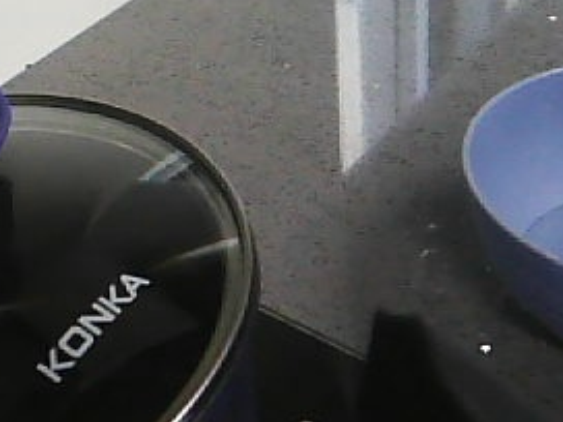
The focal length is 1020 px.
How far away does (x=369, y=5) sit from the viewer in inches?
25.83

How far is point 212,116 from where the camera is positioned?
570mm

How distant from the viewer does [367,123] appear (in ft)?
1.832

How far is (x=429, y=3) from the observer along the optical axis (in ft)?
2.145

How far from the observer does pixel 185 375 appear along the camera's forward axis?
0.229 metres

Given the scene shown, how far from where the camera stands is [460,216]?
495 mm

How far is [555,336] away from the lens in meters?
0.438

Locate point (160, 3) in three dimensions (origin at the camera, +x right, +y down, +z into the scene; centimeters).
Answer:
(-8.0, -14.0, 67.5)

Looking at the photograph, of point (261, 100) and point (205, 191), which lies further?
point (261, 100)

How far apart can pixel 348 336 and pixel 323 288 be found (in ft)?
0.097

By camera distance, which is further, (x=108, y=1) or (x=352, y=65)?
(x=108, y=1)

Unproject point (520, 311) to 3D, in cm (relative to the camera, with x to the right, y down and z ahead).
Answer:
(9.6, 4.0, 44.8)

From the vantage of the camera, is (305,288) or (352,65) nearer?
(305,288)

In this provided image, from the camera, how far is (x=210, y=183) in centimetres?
28.1

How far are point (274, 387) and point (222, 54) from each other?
0.861ft

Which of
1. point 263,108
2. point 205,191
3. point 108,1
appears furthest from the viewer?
point 108,1

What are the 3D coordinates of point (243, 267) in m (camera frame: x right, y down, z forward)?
(-0.009, 0.014, 0.255)

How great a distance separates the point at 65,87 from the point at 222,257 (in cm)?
37.2

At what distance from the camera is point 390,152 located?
1.764 feet

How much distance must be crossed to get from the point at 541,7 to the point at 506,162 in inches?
8.96

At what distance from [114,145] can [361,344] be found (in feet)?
0.585

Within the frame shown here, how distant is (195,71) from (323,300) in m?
0.205

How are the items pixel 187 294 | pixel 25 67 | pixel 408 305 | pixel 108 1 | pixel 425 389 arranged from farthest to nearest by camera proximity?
pixel 108 1 → pixel 25 67 → pixel 408 305 → pixel 187 294 → pixel 425 389
